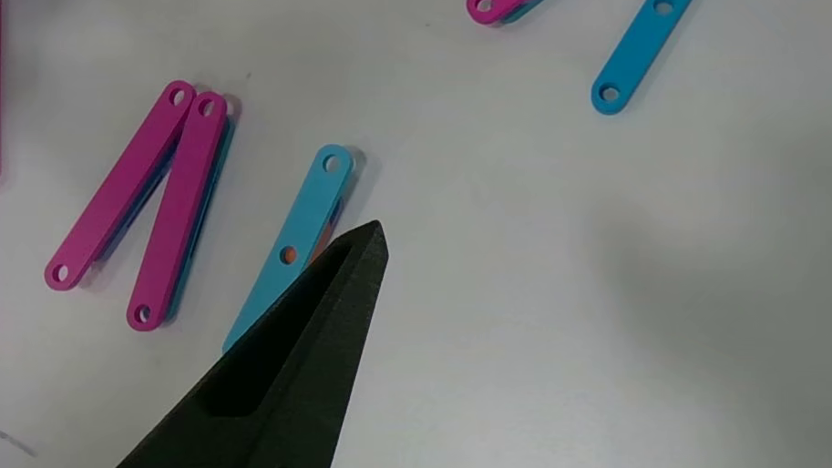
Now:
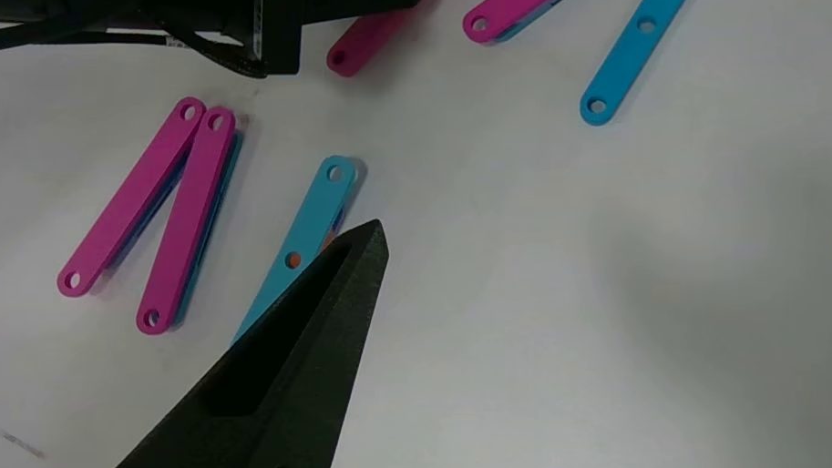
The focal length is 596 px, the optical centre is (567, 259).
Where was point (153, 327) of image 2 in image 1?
[144, 323]
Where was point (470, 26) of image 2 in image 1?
[475, 6]
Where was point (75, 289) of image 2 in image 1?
[63, 282]
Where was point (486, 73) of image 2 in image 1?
[491, 57]
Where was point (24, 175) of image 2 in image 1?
[8, 161]
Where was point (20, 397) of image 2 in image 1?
[10, 393]
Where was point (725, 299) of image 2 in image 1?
[744, 302]
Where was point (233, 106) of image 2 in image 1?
[224, 91]
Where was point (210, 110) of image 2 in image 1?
[200, 95]
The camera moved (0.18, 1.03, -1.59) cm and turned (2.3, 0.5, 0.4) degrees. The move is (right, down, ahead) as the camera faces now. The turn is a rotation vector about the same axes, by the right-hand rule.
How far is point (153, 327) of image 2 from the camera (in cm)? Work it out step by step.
Same point in image 1: (144, 323)
Lens distortion: small
With the camera's turn undone = (144, 323) rotated by (-2.3, -0.5, -0.4) degrees = (134, 351)
Disparity in y = 351 - 327 = 24 px
Pixels from centre = 351 - 259 = 92 px
Depth = (focal length · move down - pixels from centre · move ahead) / disparity = (596 · 1.03 - 92 · (-1.59)) / 24 = (613.88 - (-146.28)) / 24 = 760.16 / 24 = 31.7 cm
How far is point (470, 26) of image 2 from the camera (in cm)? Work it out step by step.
Same point in image 1: (475, 6)
Lens distortion: small
With the camera's turn undone = (475, 6) rotated by (-2.3, -0.5, -0.4) degrees = (470, 34)
Disparity in y = 34 - 26 = 8 px, too small to triangulate
Depth ≈ 31.5 cm
